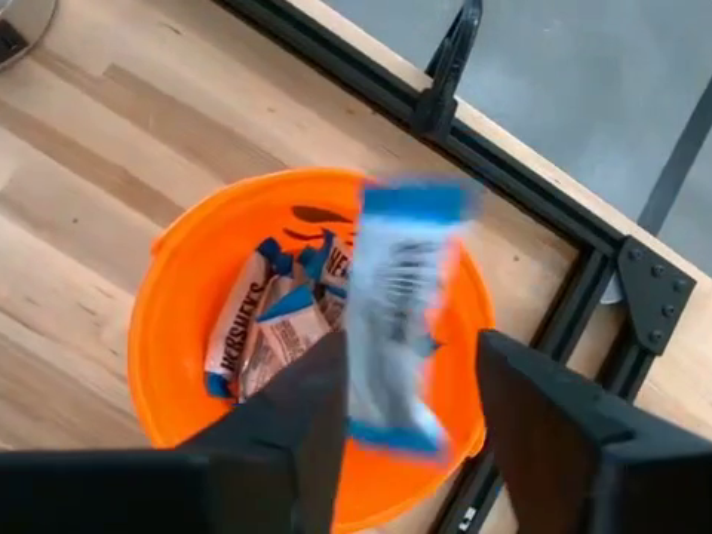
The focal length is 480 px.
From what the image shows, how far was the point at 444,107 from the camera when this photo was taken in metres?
0.297

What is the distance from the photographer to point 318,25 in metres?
0.312

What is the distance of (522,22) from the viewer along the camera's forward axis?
4.535ft

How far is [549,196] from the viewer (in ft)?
1.059

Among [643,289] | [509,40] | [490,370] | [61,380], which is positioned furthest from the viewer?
[509,40]

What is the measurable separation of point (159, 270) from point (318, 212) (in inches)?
3.42

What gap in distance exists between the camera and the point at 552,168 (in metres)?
0.332

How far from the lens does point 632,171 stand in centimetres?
139.5

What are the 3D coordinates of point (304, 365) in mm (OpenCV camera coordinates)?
(-9, 17, 86)

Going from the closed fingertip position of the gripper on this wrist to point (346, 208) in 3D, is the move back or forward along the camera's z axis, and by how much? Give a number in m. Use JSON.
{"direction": "forward", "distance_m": 0.121}

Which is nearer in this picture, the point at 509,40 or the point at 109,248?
the point at 109,248

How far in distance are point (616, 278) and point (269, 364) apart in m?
0.240

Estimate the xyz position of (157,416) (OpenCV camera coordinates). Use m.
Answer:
(-0.076, 0.057, 0.187)

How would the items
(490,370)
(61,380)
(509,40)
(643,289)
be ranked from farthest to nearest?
(509,40) > (643,289) > (61,380) > (490,370)

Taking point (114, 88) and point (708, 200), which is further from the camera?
point (708, 200)

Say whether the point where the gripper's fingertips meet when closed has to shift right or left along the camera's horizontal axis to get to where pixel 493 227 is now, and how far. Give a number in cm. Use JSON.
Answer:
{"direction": "right", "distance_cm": 8.1}

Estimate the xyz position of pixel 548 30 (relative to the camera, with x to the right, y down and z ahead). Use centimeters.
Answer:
(56.9, -70.0, 139.3)

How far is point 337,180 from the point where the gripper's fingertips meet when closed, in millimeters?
113

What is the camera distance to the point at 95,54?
30.5 centimetres

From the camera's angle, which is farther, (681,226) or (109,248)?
(681,226)

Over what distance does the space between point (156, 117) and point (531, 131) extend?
4.209ft

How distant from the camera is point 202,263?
8.65 inches

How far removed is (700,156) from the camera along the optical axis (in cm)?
143.5

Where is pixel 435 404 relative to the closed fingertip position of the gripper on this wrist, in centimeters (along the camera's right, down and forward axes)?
(2.4, 4.9, 12.7)

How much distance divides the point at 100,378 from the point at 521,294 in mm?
275

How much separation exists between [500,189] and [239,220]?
0.629ft

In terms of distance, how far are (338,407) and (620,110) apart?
1.621m
